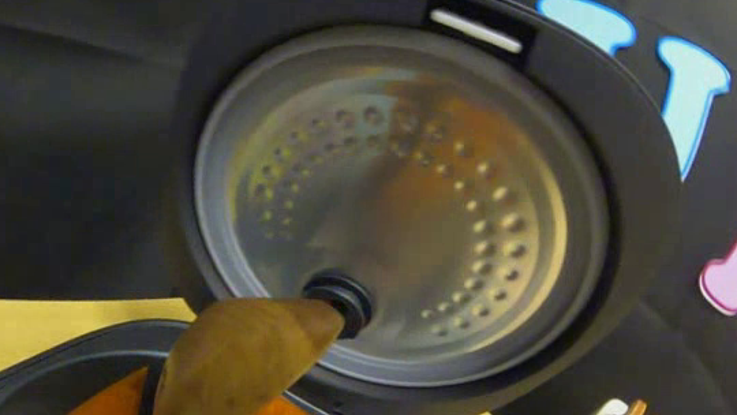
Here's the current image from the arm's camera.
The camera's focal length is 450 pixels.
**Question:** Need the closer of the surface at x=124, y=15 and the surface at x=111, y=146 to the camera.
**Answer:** surface at x=124, y=15

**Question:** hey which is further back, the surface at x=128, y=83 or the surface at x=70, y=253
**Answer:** surface at x=70, y=253

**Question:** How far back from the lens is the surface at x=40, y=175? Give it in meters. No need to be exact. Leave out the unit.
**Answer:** 0.69

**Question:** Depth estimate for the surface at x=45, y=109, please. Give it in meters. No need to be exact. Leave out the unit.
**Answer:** 0.63

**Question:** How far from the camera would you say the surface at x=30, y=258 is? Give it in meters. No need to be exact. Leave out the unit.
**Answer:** 0.78

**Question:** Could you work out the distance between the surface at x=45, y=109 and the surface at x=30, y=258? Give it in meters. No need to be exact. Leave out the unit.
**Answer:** 0.43

